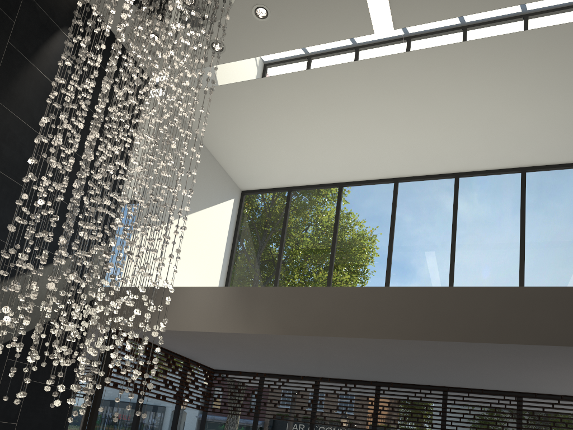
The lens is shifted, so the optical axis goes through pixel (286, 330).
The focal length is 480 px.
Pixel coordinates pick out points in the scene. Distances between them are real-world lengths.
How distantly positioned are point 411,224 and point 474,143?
132cm

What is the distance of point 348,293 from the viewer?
4.56m

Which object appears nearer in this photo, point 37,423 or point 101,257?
point 101,257

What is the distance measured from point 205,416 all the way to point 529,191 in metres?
5.60

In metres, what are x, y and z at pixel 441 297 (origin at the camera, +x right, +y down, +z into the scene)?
(1.36, -0.29, 4.23)

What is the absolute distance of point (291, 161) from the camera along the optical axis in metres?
7.28

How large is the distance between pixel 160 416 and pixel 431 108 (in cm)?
516

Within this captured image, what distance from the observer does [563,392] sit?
5540 mm

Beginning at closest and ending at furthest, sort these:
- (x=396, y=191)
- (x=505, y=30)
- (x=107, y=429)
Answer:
(x=505, y=30), (x=107, y=429), (x=396, y=191)

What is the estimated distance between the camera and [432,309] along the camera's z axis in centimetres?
423

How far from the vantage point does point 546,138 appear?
19.9ft

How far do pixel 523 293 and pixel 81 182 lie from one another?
11.7 ft

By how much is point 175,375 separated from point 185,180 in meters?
2.72

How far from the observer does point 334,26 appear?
16.1 feet

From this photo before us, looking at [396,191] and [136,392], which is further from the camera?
[396,191]

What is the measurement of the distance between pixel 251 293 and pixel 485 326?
2244 millimetres

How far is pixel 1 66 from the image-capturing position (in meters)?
4.17

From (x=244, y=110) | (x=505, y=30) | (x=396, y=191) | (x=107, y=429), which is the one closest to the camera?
(x=505, y=30)

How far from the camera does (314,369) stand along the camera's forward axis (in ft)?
20.5

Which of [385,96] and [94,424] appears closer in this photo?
[94,424]

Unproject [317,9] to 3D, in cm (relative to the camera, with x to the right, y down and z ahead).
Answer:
(31, -316, 475)

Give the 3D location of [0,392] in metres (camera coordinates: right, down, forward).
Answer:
(-2.53, 0.54, 4.26)

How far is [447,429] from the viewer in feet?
19.7
